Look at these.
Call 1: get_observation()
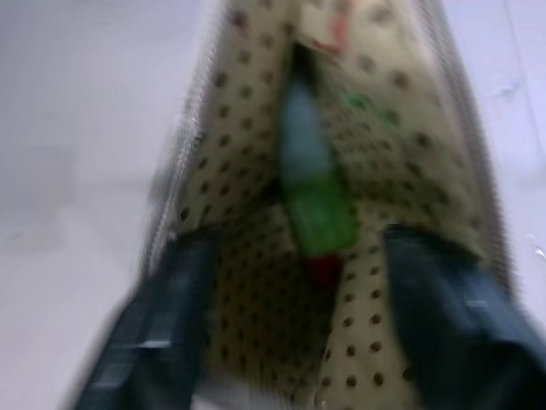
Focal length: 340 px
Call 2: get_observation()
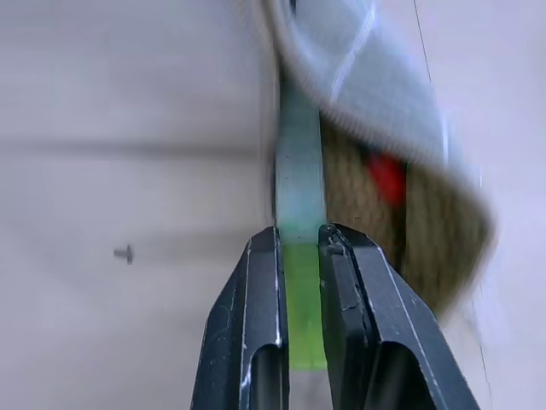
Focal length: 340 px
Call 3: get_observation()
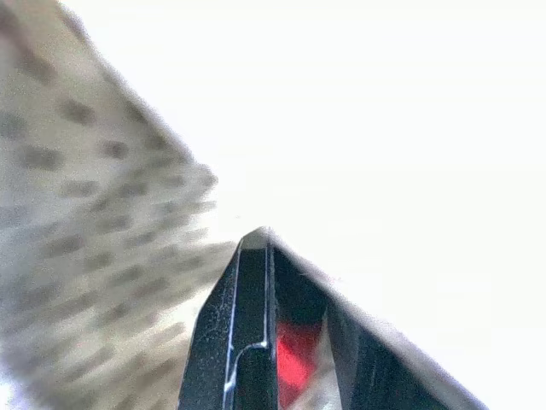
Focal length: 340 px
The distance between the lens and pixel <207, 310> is 7.4 cm.
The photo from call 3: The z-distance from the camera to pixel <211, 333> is 6.9 cm.
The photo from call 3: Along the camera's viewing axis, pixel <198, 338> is 7.0 cm out.
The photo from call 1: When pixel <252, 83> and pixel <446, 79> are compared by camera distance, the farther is pixel <252, 83>.
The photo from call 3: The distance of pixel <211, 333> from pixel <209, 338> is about 0.1 cm.
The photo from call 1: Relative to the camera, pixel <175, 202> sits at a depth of 8.6 cm.
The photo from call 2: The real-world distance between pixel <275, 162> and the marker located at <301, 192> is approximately 1.2 cm.
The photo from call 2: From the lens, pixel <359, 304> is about 6.4 cm away.
